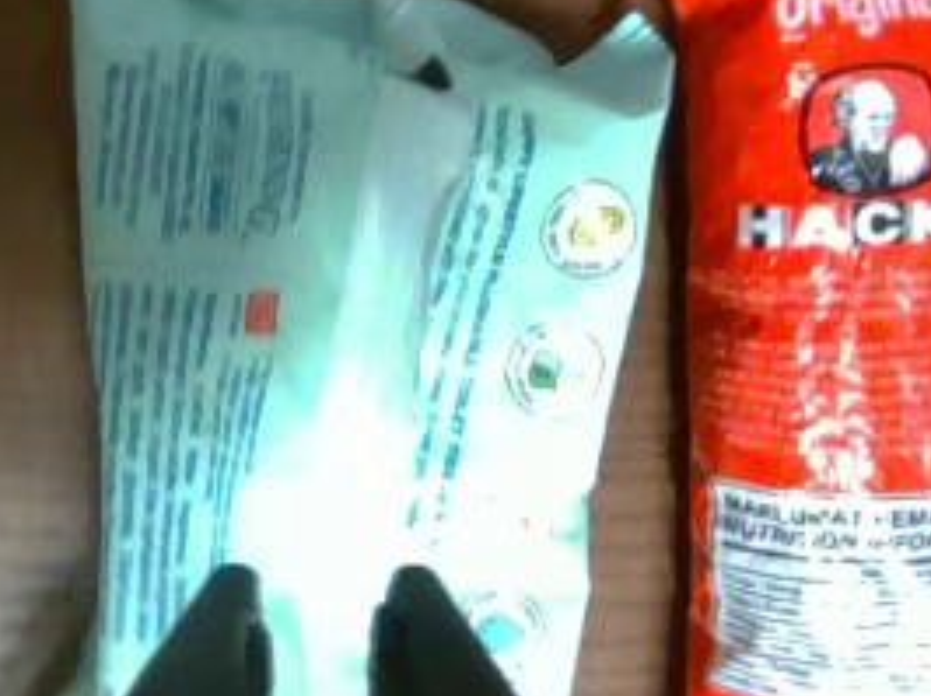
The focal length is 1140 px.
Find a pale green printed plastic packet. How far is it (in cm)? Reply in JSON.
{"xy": [365, 183], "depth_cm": 13.7}
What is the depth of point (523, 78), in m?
0.14
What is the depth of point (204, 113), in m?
0.14
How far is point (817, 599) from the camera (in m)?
0.15
